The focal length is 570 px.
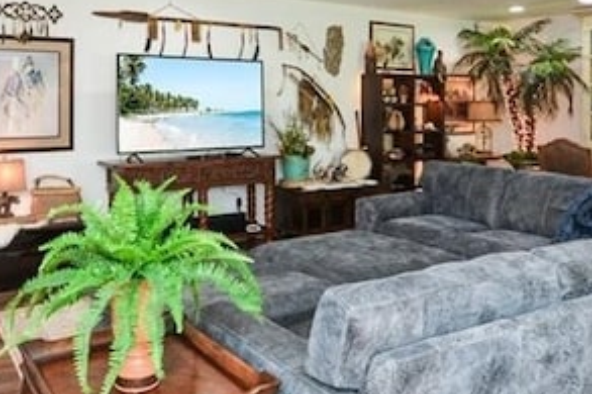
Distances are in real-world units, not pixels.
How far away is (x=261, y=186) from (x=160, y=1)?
206 cm

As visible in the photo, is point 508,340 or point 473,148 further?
point 473,148

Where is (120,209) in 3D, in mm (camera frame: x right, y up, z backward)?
(-481, -28, -1538)

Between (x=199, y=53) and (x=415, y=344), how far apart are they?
4.20 m

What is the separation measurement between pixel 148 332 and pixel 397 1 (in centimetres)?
538

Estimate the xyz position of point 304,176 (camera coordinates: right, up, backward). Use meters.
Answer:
(0.06, 0.23, -5.78)

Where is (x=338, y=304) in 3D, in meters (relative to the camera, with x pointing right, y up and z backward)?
(0.11, -0.28, -1.63)

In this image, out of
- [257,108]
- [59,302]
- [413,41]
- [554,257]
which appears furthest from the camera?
[413,41]

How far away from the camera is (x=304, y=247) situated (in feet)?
11.7

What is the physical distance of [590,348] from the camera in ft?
6.79

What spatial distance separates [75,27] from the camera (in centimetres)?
455

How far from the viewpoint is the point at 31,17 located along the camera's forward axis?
433 centimetres

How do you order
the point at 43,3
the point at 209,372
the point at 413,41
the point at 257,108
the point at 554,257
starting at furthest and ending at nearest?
the point at 413,41 → the point at 257,108 → the point at 43,3 → the point at 554,257 → the point at 209,372

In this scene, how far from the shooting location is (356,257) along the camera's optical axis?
343 cm

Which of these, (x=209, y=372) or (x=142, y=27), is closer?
(x=209, y=372)

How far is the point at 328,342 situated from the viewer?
1642mm

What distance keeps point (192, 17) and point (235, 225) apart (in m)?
2.04

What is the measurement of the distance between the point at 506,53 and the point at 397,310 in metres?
6.23

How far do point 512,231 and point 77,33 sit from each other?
3703 mm

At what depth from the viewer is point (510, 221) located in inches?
167

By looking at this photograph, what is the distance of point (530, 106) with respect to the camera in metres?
7.08

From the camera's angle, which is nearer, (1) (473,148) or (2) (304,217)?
(2) (304,217)

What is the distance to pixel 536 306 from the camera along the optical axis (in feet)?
6.46
